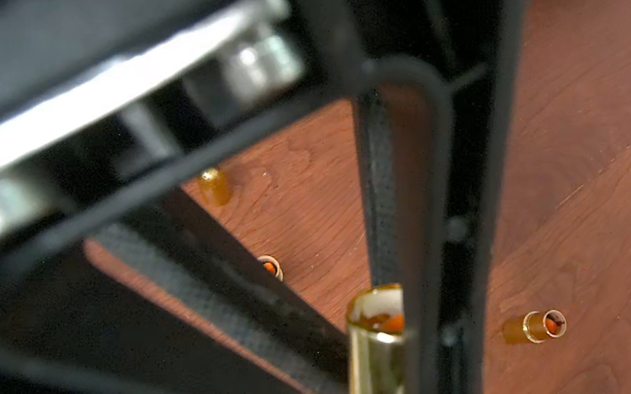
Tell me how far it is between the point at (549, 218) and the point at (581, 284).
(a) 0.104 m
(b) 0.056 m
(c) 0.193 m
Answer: b
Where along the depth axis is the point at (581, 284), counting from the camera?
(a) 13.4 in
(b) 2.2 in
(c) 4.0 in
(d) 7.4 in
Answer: a
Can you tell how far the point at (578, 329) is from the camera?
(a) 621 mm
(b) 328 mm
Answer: b
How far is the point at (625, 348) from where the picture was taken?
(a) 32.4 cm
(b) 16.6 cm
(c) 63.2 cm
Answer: a
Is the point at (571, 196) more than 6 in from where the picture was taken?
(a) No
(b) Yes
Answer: b
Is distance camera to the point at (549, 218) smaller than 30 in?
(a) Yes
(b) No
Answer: a
